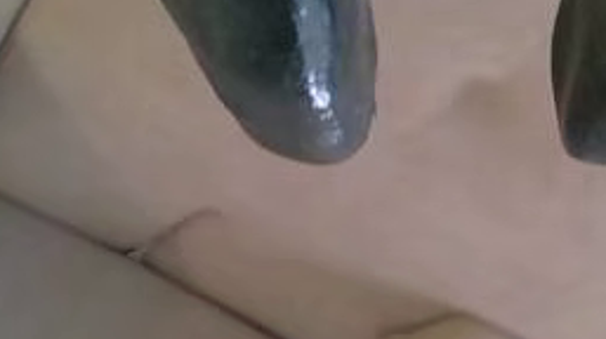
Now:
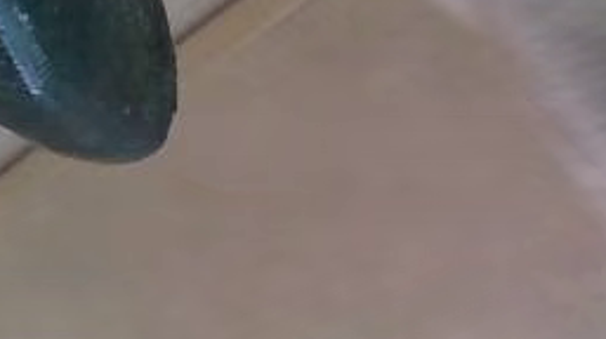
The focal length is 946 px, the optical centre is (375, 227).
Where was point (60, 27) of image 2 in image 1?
on the gripper
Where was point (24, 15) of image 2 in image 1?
on the gripper
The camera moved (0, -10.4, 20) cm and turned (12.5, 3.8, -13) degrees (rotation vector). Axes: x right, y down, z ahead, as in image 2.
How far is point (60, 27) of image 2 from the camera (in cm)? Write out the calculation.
In image 1: it moves with the camera, so can't triangulate
Depth: about 7.2 cm
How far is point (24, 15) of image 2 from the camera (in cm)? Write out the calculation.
In image 1: it moves with the camera, so can't triangulate
Depth: about 6.7 cm
